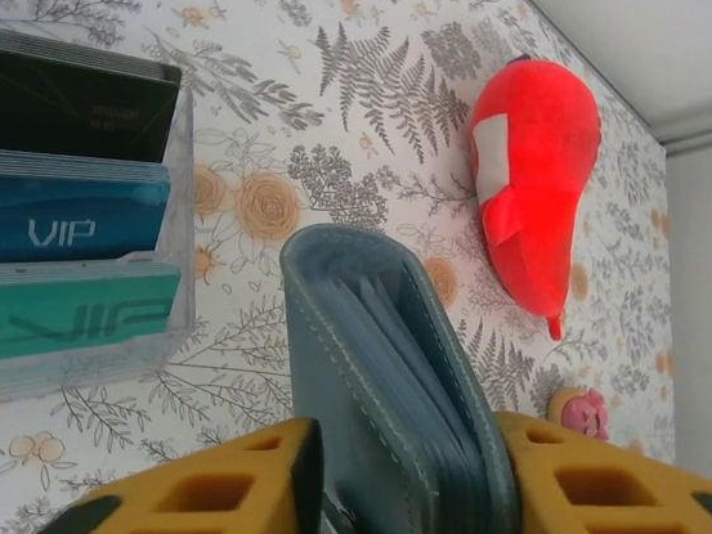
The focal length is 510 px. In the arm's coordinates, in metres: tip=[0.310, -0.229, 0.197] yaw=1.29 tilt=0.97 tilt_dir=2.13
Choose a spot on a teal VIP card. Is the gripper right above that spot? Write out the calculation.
Teal VIP card: pixel (44, 306)
Going straight down, the gripper lands at: (114, 401)
Offset right in the picture ≈ -0.037 m
Offset up in the picture ≈ 0.036 m
Picture right, in the arm's axes = (cos(yaw), sin(yaw)) = (cos(1.29), sin(1.29)) = (0.277, 0.961)
Picture up, in the arm's axes = (-sin(yaw), cos(yaw)) = (-0.961, 0.277)
Move = offset right × picture right + offset up × picture up = -0.037 × (0.277, 0.961) + 0.036 × (-0.961, 0.277) = (-0.045, -0.026) m
New position = tip + move = (0.310, -0.229) + (-0.045, -0.026) = (0.265, -0.255) m
Distance to move = √((-0.045)² + (-0.026)²) = 0.052 m
Lined up (within 0.02 m)? 0.052 ≥ 0.02, so no
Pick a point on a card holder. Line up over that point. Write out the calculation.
Card holder: pixel (419, 480)
Going straight down, the gripper lands at: (114, 401)
Offset right in the picture ≈ -0.018 m, after correcting for the viewing angle (in raw pixels, the point is right of the landing spot)
Offset up in the picture ≈ -0.001 m
Picture right, in the arm's axes = (cos(yaw), sin(yaw)) = (cos(1.29), sin(1.29)) = (0.277, 0.961)
Picture up, in the arm's axes = (-sin(yaw), cos(yaw)) = (-0.961, 0.277)
Move = offset right × picture right + offset up × picture up = -0.018 × (0.277, 0.961) + (-0.001) × (-0.961, 0.277) = (-0.004, -0.018) m
New position = tip + move = (0.310, -0.229) + (-0.004, -0.018) = (0.306, -0.247) m
Distance to move = √((-0.004)² + (-0.018)²) = 0.018 m
Already lined up (within 0.02 m)? 0.018 < 0.02, so yes
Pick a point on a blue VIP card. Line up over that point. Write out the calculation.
Blue VIP card: pixel (56, 207)
Going straight down, the gripper lands at: (114, 401)
Offset right in the picture ≈ -0.040 m
Offset up in the picture ≈ 0.070 m
Picture right, in the arm's axes = (cos(yaw), sin(yaw)) = (cos(1.29), sin(1.29)) = (0.277, 0.961)
Picture up, in the arm's axes = (-sin(yaw), cos(yaw)) = (-0.961, 0.277)
Move = offset right × picture right + offset up × picture up = -0.040 × (0.277, 0.961) + 0.070 × (-0.961, 0.277) = (-0.078, -0.019) m
New position = tip + move = (0.310, -0.229) + (-0.078, -0.019) = (0.232, -0.248) m
Distance to move = √((-0.078)² + (-0.019)²) = 0.080 m
Already lined up (within 0.02 m)? 0.080 ≥ 0.02, so no
